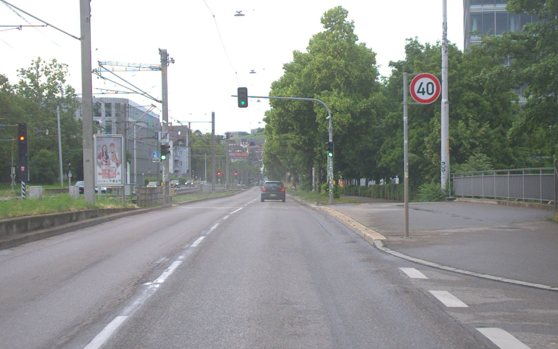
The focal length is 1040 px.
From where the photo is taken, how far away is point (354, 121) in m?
56.7

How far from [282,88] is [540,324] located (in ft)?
174

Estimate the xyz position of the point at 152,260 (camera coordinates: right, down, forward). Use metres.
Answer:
(-2.01, 1.35, 16.48)

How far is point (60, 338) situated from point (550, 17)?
19141 millimetres

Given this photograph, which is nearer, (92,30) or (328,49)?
(92,30)

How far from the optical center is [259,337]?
361 inches

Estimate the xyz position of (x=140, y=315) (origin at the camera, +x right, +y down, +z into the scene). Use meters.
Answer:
(-1.40, 1.42, 10.55)

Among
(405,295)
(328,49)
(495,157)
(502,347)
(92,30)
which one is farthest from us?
(328,49)

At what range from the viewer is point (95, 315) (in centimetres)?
1040

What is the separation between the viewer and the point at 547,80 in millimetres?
25128

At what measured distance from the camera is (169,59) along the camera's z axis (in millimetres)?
54548

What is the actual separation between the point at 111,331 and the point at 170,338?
2.06ft

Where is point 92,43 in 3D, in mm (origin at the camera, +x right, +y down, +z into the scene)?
(-5856, -4077, 32712)

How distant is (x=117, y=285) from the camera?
1312cm

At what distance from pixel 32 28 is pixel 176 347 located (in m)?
25.7

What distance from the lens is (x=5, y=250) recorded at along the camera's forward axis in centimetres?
1804

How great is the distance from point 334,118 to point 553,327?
157 feet

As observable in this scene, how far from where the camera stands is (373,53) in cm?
6275

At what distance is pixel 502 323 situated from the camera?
33.9 feet

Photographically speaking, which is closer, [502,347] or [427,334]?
[502,347]

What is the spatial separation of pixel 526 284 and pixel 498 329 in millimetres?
4057

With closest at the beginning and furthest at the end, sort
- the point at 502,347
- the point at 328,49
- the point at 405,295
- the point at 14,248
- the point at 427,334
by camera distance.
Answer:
the point at 502,347 → the point at 427,334 → the point at 405,295 → the point at 14,248 → the point at 328,49

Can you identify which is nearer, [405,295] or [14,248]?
[405,295]
